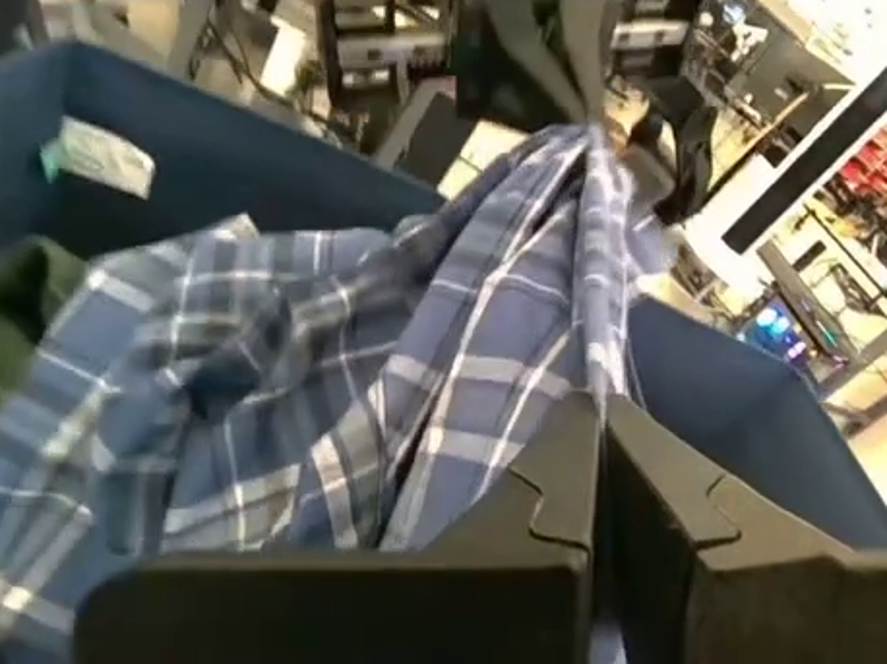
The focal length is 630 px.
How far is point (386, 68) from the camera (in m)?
0.280
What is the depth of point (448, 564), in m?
0.035
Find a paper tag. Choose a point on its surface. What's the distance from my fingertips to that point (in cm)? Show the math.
Where the fingertips would meet: pixel (601, 420), depth ≈ 10.9 cm
Paper tag: pixel (88, 151), depth ≈ 37.4 cm
Ahead = object depth - fingertip depth = 37.4 - 10.9 = 26.5 cm
Right of the fingertips ≈ -28.1 cm
Down from the fingertips ≈ -11.5 cm
Straight-line distance = √(ahead² + right² + down²) = √(26.5² + (-28.1)² + (-11.5)²) = 40.3 cm
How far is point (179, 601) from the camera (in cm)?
3.4
